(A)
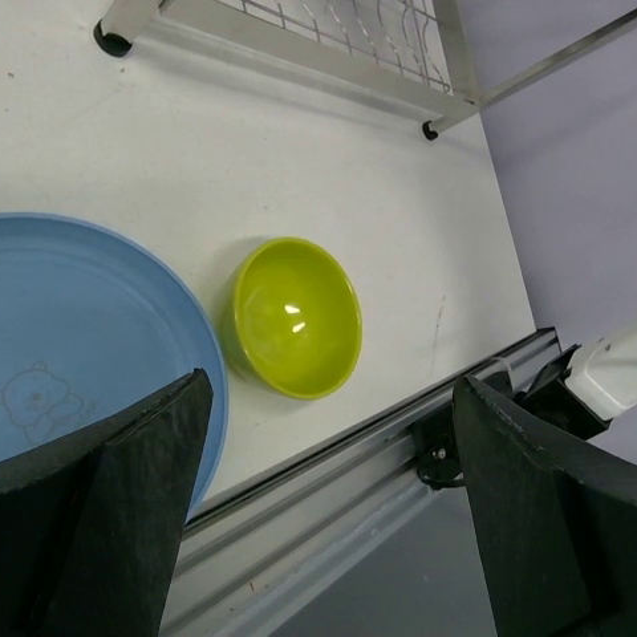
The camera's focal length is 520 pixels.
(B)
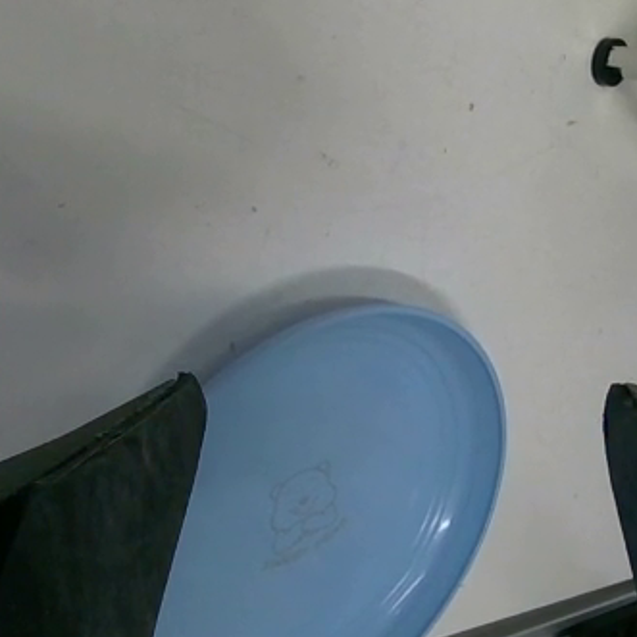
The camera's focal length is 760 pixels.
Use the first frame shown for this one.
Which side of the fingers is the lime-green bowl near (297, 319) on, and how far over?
Left 36 millimetres.
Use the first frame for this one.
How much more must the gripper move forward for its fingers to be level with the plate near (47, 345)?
Around 88 millimetres.
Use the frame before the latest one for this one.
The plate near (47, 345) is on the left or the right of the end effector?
Left.
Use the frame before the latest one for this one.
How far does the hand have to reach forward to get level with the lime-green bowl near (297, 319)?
Around 174 millimetres.
